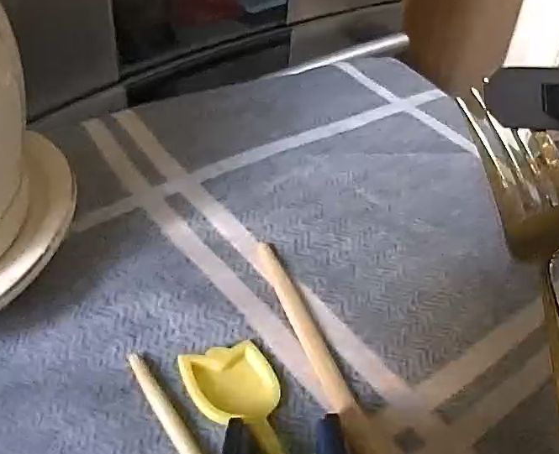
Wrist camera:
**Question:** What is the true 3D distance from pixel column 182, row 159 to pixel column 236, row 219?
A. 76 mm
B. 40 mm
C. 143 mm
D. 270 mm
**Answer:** B

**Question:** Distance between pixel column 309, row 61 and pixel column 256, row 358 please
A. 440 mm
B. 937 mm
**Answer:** A

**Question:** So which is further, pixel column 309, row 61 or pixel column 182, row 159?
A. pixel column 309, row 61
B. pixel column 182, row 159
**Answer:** A

